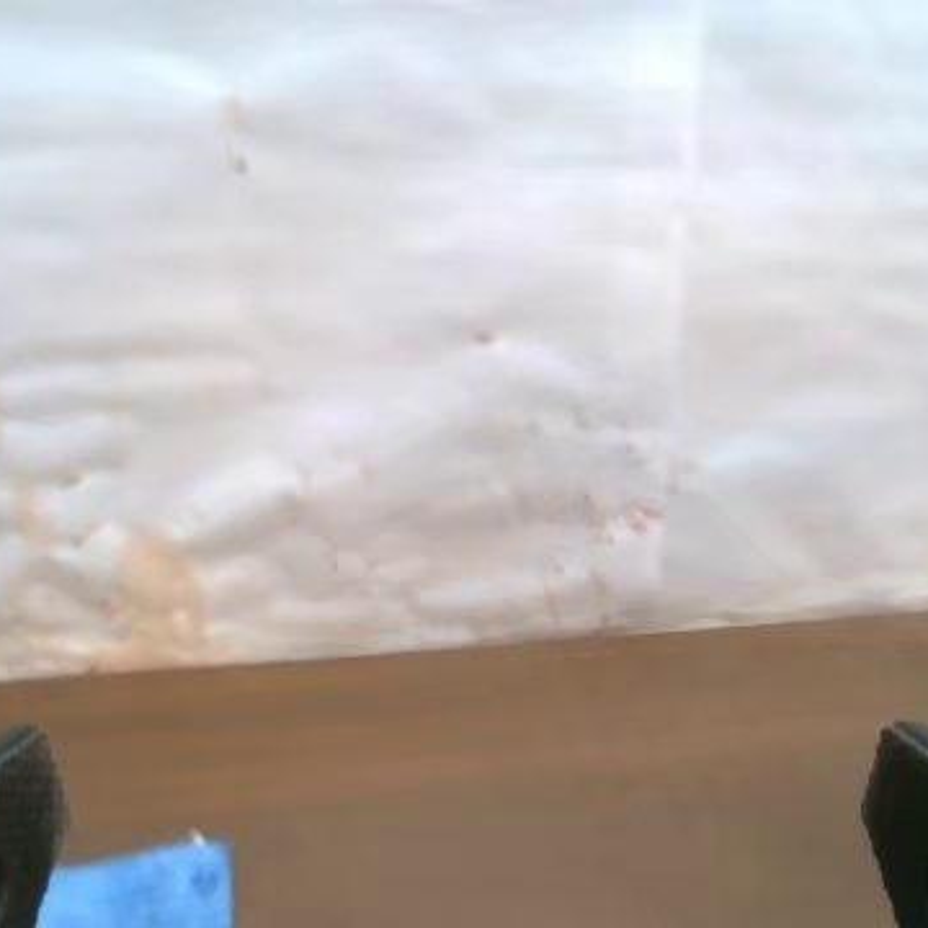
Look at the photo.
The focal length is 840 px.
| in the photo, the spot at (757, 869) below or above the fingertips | below |
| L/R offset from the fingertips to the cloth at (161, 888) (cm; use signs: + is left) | +17.1 |
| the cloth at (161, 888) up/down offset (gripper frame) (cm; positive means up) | -33.8 |
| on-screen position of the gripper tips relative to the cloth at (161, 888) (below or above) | above |
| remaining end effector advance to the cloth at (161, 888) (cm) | 22.4 |
